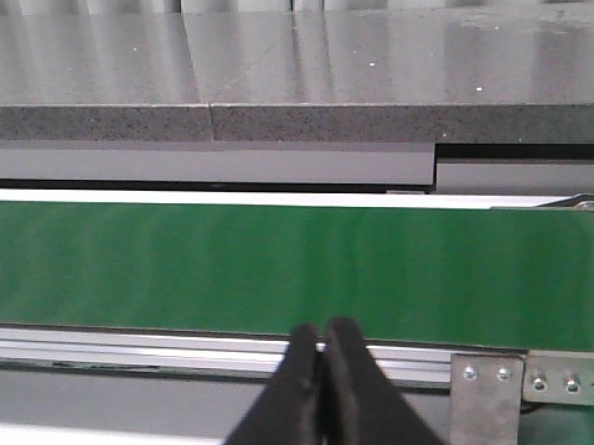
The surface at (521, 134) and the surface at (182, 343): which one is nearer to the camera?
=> the surface at (182, 343)
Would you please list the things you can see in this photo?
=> I can see a green belt-like surface, metal rails, a metal plate with bolts, a speckled grey slab, and a blurry dark pointed object in the foreground.
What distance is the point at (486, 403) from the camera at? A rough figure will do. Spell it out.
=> two hundred ninety-six millimetres
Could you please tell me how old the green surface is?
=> Sorry, the photo can't show its age.
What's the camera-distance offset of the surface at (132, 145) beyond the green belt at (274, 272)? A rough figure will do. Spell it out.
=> two hundred seventy millimetres
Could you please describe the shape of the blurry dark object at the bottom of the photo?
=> It is roughly triangular, narrowing towards the top, with a dark line down its middle.
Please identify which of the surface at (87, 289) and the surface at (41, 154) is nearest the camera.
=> the surface at (87, 289)
